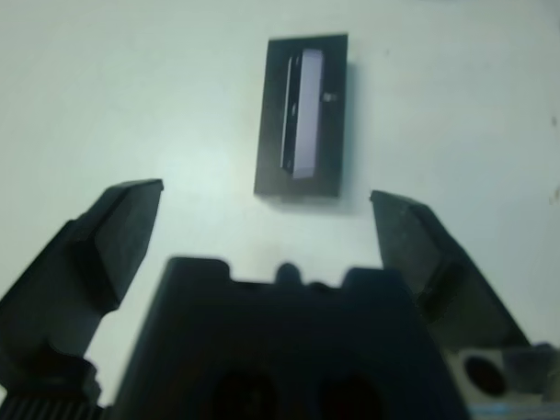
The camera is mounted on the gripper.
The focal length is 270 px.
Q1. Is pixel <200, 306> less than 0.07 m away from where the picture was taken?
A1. yes

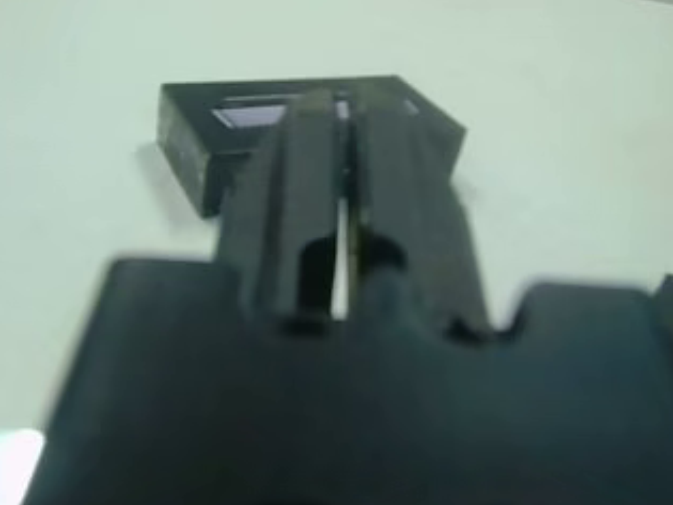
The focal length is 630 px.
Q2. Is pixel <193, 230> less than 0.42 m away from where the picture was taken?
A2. yes

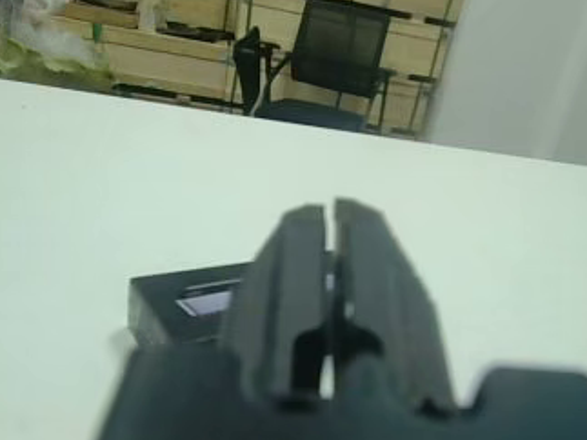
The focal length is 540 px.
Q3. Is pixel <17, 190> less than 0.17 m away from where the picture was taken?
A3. no

